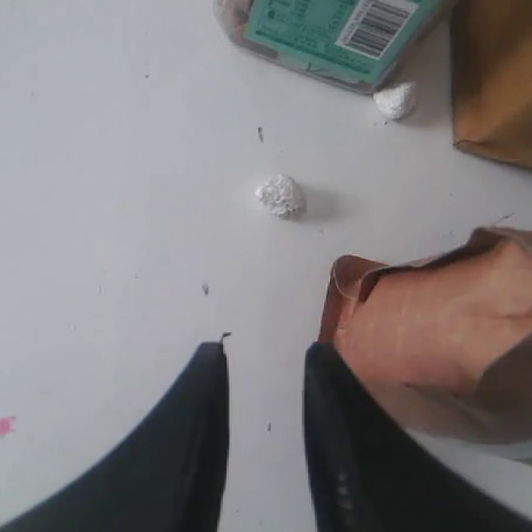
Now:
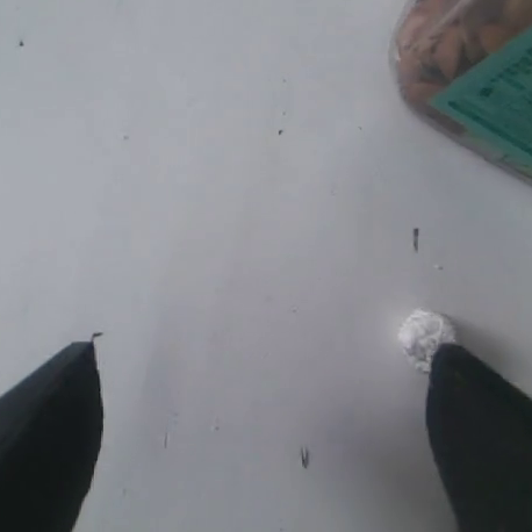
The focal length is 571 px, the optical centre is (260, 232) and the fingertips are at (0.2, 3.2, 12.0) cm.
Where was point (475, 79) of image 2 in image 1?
[261, 7]
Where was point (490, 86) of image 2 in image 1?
[271, 9]
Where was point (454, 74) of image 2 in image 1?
[249, 8]
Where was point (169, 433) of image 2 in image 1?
[100, 285]
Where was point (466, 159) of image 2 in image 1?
[286, 76]
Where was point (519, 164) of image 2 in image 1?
[319, 69]
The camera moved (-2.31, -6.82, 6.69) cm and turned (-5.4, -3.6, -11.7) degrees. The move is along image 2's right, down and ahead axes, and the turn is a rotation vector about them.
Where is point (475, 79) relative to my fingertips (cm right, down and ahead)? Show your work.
Match in image 1: (261, 7)
Lens distortion: small
Corrected for the turn = (261, 7) rotated by (5.4, 3.6, 11.7) degrees = (351, -50)
Parallax in y = -50 - 79 = -129 px
Pixels from centre = -50 - 232 = -282 px
Depth = (focal length · move down - pixels from centre · move ahead) / parallax = (571 · (-6.82) - (-282) · 6.69) / (-129) = (-3894.22 - (-1886.58)) / (-129) = -2007.64 / (-129) = 15.6 cm
Right of the camera = (x - centre x) · depth / focal length = (475 - 260) · 15.6 / 571 = 5.9 cm
Down from the camera = (y - centre y) · depth / focal length = (79 - 232) · 15.6 / 571 = -4.2 cm
From the fingertips = (right, down, depth) - fingertips = (5.9, -4.2, 15.6) - (0.2, 3.2, 12.0) = (5.7, -7.4, 3.6) cm
Between the fingers? no
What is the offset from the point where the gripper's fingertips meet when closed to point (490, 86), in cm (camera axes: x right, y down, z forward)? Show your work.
Match in image 1: (271, 9)
Lens distortion: small
Corrected for the turn = (271, 9) rotated by (5.4, 3.6, 11.7) degrees = (361, -46)
Parallax in y = -46 - 86 = -132 px
Pixels from centre = -46 - 232 = -278 px
Depth = (focal length · move down - pixels from centre · move ahead) / parallax = (571 · (-6.82) - (-278) · 6.69) / (-132) = (-3894.22 - (-1859.82)) / (-132) = -2034.4 / (-132) = 15.4 cm
Right of the camera = (x - centre x) · depth / focal length = (490 - 260) · 15.4 / 571 = 6.2 cm
Down from the camera = (y - centre y) · depth / focal length = (86 - 232) · 15.4 / 571 = -3.9 cm
From the fingertips = (right, down, depth) - fingertips = (6.2, -3.9, 15.4) - (0.2, 3.2, 12.0) = (6.0, -7.1, 3.4) cm
Between the fingers? no
